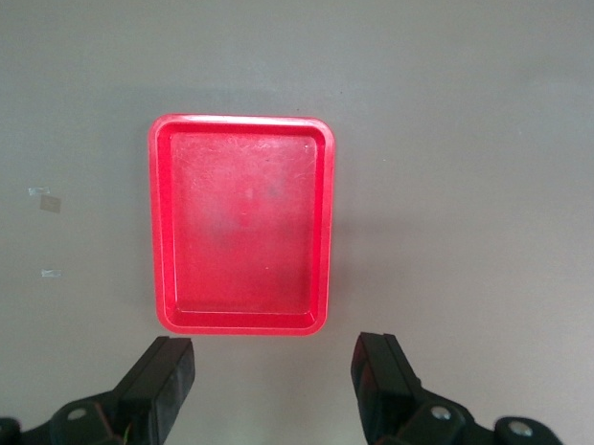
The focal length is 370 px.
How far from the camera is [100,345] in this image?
2.022 ft

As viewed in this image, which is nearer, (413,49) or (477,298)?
(413,49)

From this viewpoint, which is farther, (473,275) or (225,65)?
(473,275)

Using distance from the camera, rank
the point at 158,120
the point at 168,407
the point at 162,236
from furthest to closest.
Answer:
the point at 162,236
the point at 158,120
the point at 168,407

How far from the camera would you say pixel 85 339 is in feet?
2.01

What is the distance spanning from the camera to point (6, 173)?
560 mm

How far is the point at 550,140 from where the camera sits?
1.845ft

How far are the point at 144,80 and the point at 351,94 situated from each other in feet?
0.99

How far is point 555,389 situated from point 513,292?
0.687 ft

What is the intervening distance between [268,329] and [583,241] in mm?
531

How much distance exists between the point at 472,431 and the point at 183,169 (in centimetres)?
51.1

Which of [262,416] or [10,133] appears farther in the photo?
[262,416]

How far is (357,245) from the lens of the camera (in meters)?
0.59

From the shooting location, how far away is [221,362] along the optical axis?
0.62m

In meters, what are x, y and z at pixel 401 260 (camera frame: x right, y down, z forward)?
(0.169, 0.062, 0.595)

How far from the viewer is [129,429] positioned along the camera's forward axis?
145mm

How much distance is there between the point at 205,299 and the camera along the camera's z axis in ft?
1.97

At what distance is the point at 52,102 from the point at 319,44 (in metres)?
0.40

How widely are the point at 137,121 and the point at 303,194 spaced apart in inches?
10.60

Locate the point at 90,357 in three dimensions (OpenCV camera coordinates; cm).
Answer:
(-34.8, 22.7, 62.0)

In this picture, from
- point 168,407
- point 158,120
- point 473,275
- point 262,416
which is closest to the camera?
point 168,407

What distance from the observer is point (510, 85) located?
546mm

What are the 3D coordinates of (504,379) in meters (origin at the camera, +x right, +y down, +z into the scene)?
(0.364, 0.276, 0.640)
